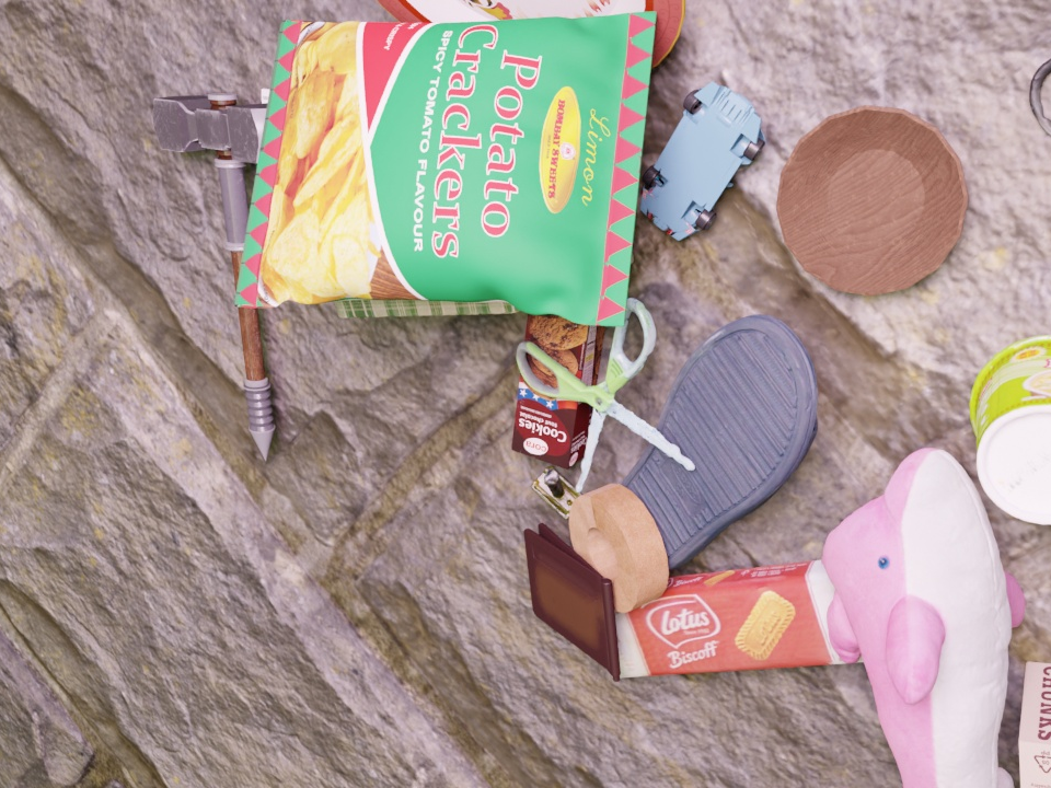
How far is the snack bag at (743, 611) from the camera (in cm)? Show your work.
Edge pixels: (617, 629), (827, 611)
Real size across the line of sight ≈ 16.2 cm
Apparent size = √((827 - 617)² + (629 - 611)²) = 211 px
Focal length ≈ 1000 px
Depth = focal length × real size / apparent size = 1000 × 16.2 / 211 = 76.8 cm
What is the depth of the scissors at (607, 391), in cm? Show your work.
Edge pixels: (635, 298), (685, 469)
Real size across the line of sight ≈ 12.6 cm
Apparent size = √((685 - 635)² + (469 - 298)²) = 178 px
Depth = focal length × real size / apparent size = 1000 × 12.6 / 178 = 70.8 cm
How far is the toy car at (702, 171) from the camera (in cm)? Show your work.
Edge pixels: (740, 94), (660, 229)
Real size across the line of sight ≈ 10.6 cm
Apparent size = √((740 - 660)² + (229 - 94)²) = 157 px
Depth = focal length × real size / apparent size = 1000 × 10.6 / 157 = 67.5 cm
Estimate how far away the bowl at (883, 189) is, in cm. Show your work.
Edge pixels: (777, 200), (968, 200)
Real size across the line of sight ≈ 12.1 cm
Apparent size = 968 - 777 = 191 px
Depth = focal length × real size / apparent size = 1000 × 12.1 / 191 = 63.4 cm
